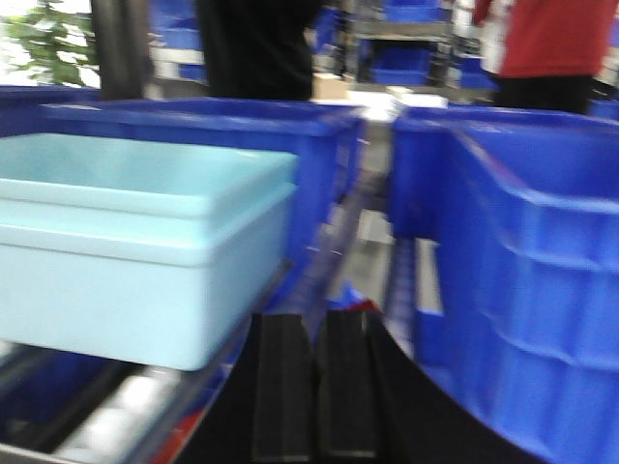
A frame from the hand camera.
depth from camera for the spot at pixel [295, 210]
(A) 1.010 m
(B) 3.635 m
(C) 1.916 m
(D) 0.532 m
D

I want to know how far the spot at pixel [413, 401] is from the camera.
(A) 0.174 m
(B) 0.038 m
(C) 0.081 m
(D) 0.375 m
C

the depth at the spot at pixel [239, 343]?
(A) 0.571 m
(B) 0.388 m
B

What's the camera depth reading for the spot at pixel [376, 321]?
(A) 0.110 m
(B) 0.186 m
A

